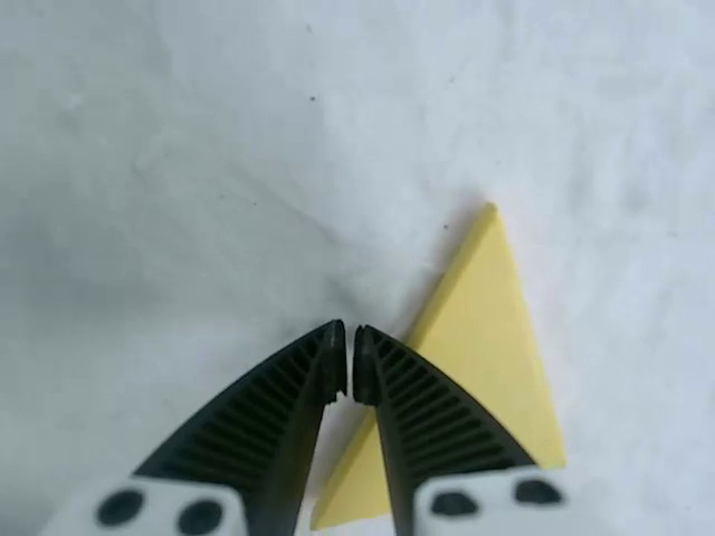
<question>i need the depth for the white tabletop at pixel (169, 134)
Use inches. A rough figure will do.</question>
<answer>4 inches</answer>
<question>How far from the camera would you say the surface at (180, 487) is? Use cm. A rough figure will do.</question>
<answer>8 centimetres</answer>
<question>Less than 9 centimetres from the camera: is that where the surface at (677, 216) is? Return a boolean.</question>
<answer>false</answer>
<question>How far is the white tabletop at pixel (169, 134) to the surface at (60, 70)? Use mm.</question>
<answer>25 millimetres</answer>
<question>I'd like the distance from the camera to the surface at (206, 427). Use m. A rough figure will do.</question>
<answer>0.09 metres</answer>
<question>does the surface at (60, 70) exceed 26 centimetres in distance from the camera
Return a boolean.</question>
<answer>false</answer>
